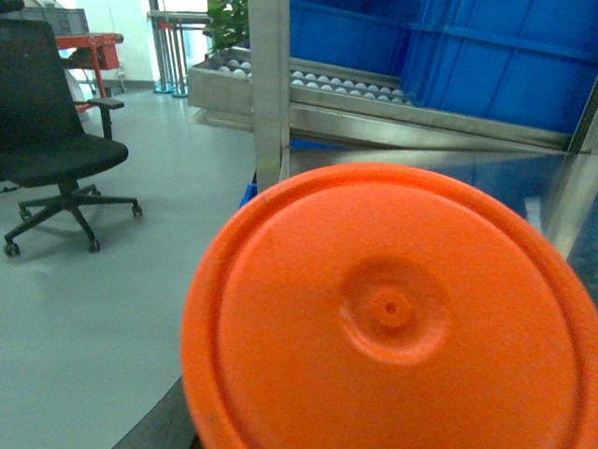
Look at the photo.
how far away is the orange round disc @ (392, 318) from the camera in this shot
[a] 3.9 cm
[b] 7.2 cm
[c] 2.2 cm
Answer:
b
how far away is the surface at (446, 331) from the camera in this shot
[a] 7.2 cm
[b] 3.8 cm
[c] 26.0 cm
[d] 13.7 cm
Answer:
a
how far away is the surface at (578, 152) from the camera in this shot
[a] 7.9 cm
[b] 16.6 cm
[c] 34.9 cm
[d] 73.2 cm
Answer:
d
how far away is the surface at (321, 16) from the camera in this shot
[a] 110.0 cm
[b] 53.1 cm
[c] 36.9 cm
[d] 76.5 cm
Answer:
a
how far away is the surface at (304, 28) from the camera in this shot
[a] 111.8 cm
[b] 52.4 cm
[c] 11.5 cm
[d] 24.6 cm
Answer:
a
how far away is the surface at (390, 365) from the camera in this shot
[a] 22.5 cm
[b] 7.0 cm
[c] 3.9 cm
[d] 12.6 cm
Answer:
b
